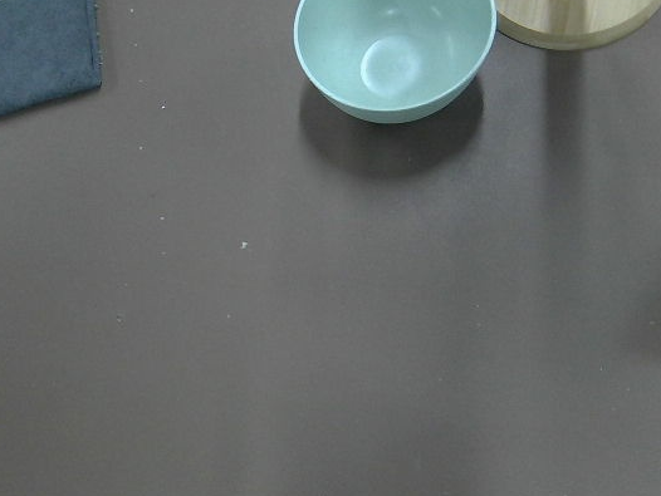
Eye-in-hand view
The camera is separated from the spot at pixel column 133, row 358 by 0.415 meters.
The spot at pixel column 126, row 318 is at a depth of 0.424 meters.
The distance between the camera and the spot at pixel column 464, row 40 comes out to 0.406 meters.
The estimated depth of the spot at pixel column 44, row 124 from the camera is 0.481 meters.
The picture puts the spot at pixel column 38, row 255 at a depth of 0.450 meters.
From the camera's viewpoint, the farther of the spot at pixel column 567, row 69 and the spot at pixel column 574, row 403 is the spot at pixel column 567, row 69.
